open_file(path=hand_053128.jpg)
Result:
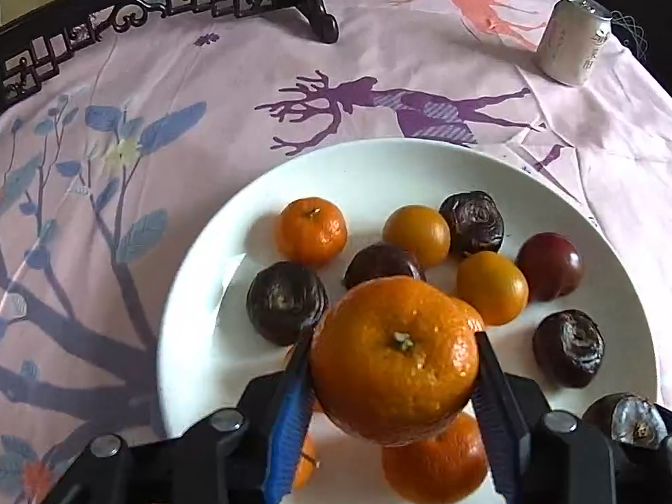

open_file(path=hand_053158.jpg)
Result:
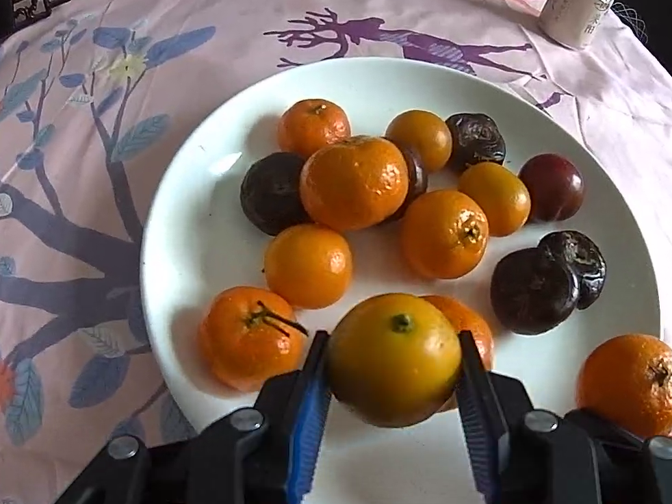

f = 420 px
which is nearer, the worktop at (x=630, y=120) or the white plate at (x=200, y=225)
The white plate.
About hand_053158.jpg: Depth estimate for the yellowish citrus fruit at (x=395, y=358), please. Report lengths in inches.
3.7 inches.
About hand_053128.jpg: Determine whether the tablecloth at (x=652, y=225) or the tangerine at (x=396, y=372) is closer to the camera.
The tangerine.
